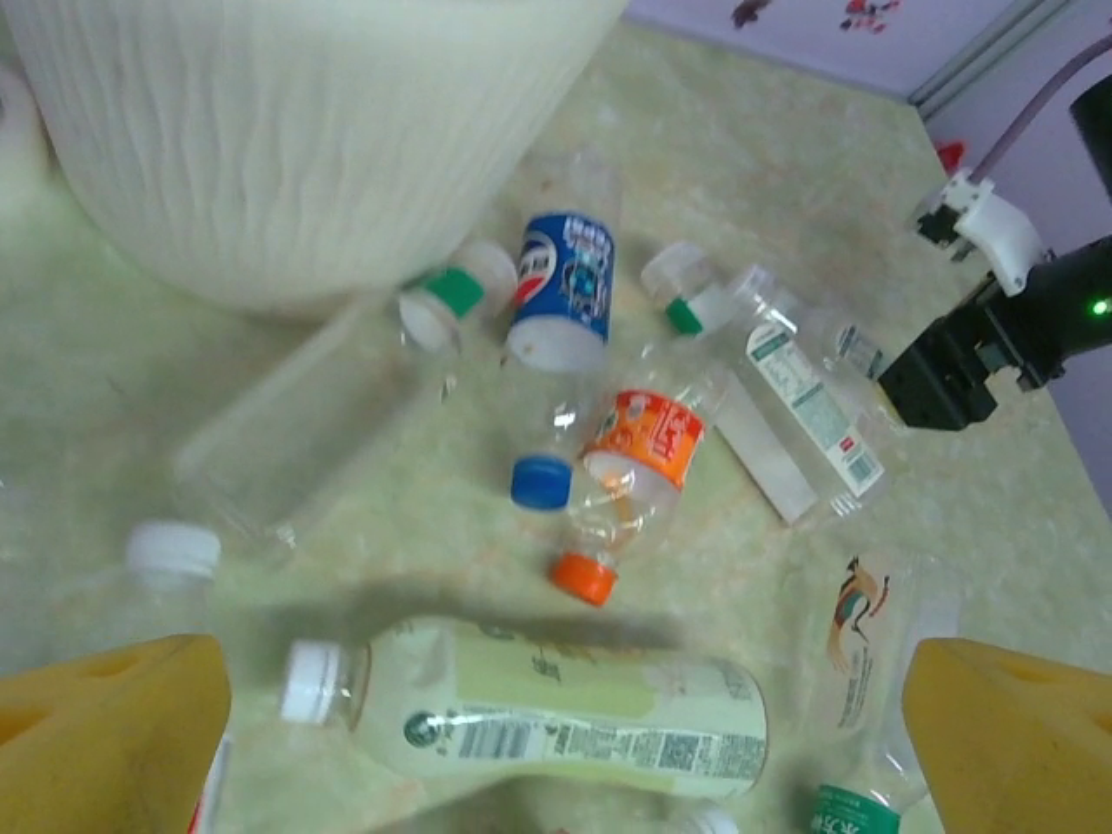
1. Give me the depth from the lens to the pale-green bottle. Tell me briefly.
Approximately 11.2 inches.
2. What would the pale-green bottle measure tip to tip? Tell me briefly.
Best guess, 8.3 inches.
